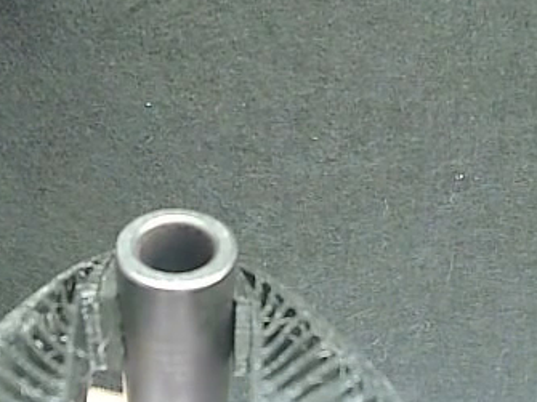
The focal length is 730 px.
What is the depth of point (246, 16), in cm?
24.1
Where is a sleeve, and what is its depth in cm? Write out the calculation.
Pixel: (177, 359)
Edges: (121, 321), (234, 321)
Apparent size = 234 − 121 = 113 px
Actual size ≈ 1.9 cm
Distance = focal length × actual size ÷ apparent size = 730 × 1.9 ÷ 113 = 12.3 cm
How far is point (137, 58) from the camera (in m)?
0.24
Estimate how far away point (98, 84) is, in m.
0.24
